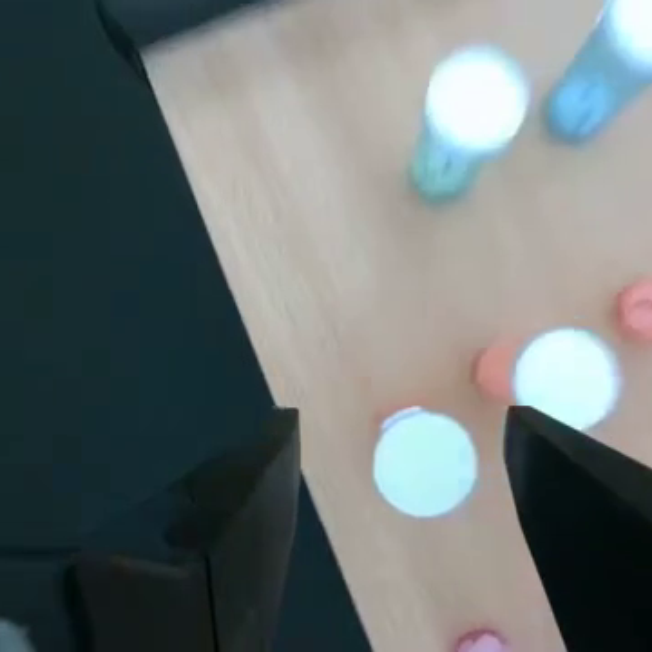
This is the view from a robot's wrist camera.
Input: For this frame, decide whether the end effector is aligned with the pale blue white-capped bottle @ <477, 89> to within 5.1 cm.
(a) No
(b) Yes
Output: a
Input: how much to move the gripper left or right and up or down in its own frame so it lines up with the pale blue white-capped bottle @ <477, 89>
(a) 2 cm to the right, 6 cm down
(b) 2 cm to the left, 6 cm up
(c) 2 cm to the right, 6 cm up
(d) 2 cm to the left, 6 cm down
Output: c
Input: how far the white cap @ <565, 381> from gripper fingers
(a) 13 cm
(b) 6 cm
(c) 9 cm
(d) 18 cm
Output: b
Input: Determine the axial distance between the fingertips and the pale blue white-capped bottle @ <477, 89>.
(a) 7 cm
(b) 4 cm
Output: a
